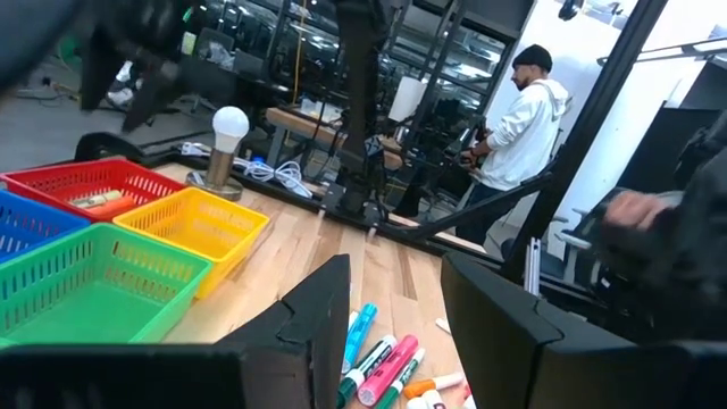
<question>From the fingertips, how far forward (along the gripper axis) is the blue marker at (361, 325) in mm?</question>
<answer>251</answer>
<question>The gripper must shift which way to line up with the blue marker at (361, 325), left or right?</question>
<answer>left</answer>
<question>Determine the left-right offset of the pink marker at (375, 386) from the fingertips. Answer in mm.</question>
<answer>2 to the left</answer>
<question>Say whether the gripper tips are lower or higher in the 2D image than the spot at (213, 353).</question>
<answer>higher</answer>
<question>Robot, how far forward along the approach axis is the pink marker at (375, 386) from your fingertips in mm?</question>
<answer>164</answer>
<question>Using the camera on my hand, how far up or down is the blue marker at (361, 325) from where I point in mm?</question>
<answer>213 down</answer>
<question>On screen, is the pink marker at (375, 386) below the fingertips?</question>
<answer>yes</answer>
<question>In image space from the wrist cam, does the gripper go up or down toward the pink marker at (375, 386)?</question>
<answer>down</answer>
